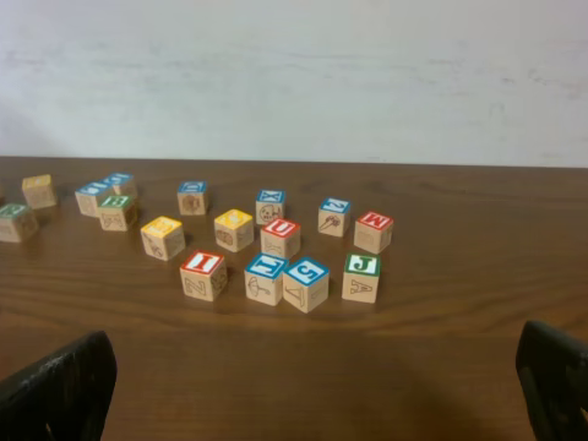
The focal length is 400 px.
If the gripper moves 40 centimetres in the direction it points, is it still short of the green block at (x=364, y=265), or not? True or false?
false
Robot self-check: advance 60 centimetres in gripper direction; still short of the yellow-topped cube at (x=233, y=226)? True or false?
false
Which way, and how far, should the hand shift sideways to be centered on the green block at (x=364, y=265) (cm)? A rough figure will do.
right: 5 centimetres
Which way should I jog the tool to line it up with the yellow-topped cube at (x=233, y=226), left or right?
left
